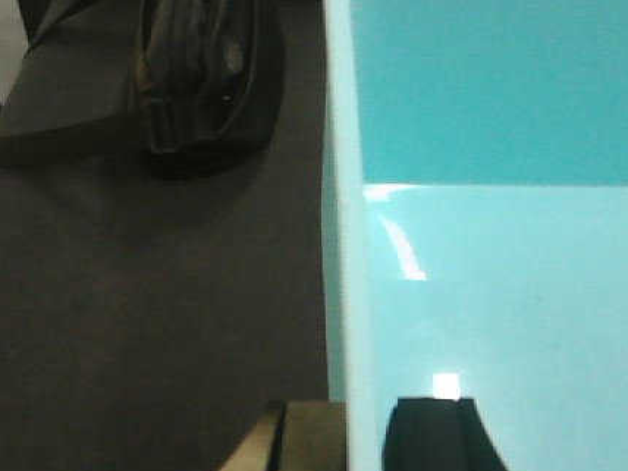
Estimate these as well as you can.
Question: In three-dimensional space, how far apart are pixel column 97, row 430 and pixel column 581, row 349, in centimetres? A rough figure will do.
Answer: Somewhere around 41 centimeters.

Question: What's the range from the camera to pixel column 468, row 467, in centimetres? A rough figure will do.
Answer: Its depth is about 9 centimeters.

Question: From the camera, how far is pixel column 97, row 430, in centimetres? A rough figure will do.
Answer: 53 centimeters, roughly.

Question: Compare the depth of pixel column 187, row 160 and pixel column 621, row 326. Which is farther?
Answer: Pixel column 187, row 160, it's more distant.

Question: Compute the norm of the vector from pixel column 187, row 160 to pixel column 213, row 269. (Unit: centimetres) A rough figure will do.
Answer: ~12 centimeters

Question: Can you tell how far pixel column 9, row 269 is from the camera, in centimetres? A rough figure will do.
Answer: I'd say 60 centimeters.

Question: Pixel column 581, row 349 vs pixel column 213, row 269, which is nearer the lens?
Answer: The closer one is pixel column 581, row 349.

